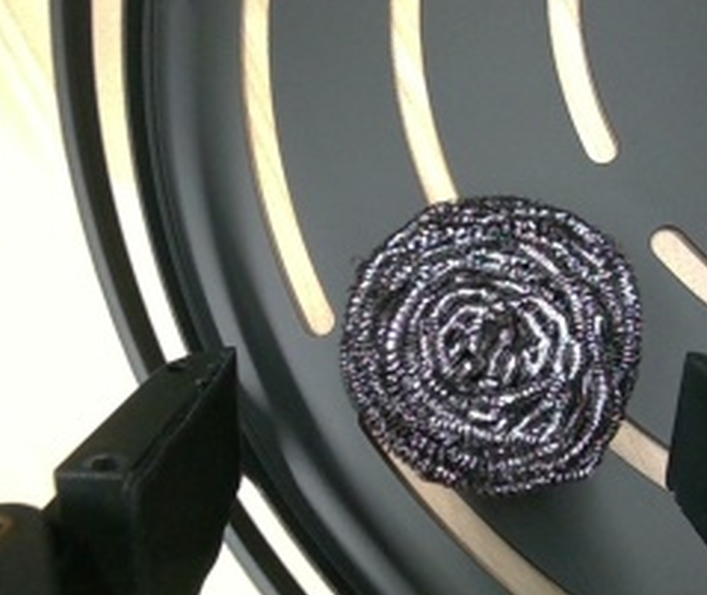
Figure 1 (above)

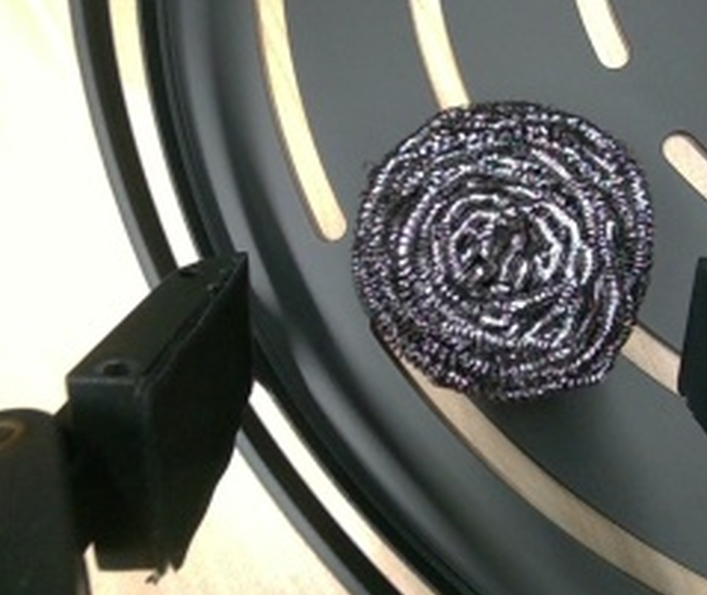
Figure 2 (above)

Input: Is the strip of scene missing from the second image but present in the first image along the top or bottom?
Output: top
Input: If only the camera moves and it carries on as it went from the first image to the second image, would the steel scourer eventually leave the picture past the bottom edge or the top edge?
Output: the top edge
